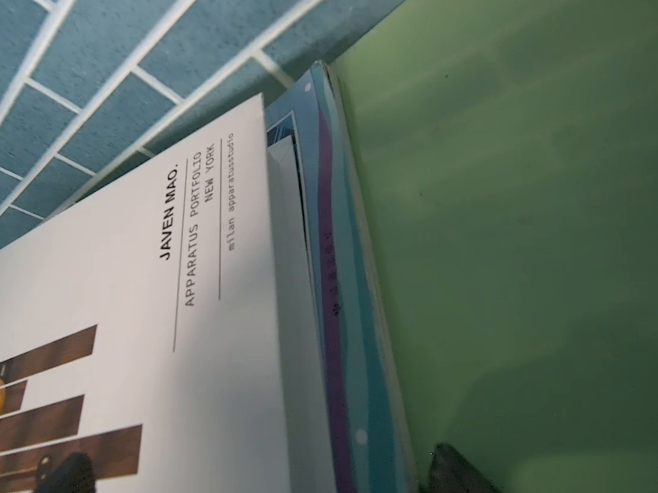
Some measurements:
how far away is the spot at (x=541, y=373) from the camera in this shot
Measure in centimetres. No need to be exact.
Approximately 10 centimetres.
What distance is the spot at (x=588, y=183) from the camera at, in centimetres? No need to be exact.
The camera is 11 centimetres from the spot at (x=588, y=183).
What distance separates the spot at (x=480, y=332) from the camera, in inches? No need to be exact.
5 inches.
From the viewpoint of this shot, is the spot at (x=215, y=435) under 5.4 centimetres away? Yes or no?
No
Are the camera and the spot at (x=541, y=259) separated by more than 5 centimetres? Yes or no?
Yes
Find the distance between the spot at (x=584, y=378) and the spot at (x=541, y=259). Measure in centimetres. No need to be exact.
Somewhere around 3 centimetres.
